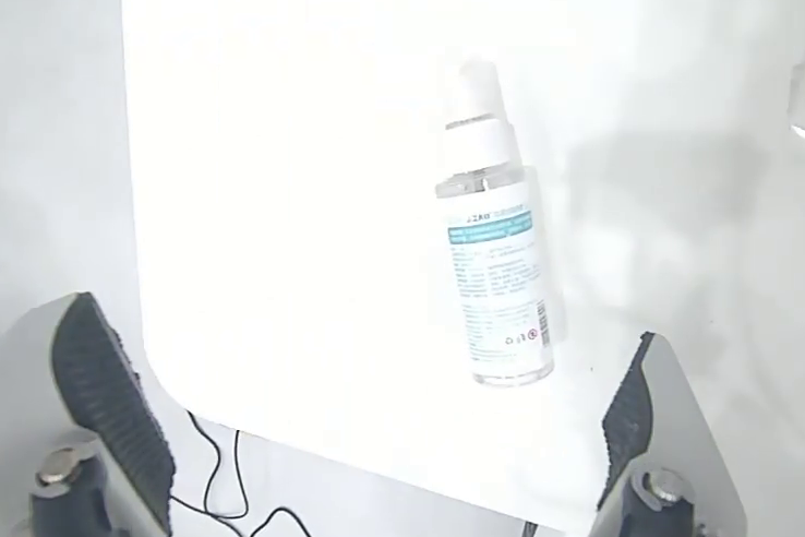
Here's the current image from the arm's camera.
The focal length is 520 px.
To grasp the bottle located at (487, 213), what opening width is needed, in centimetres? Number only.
3.6
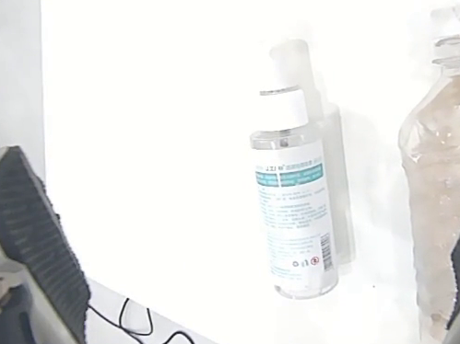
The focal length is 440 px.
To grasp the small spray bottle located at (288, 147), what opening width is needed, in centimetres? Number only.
3.6
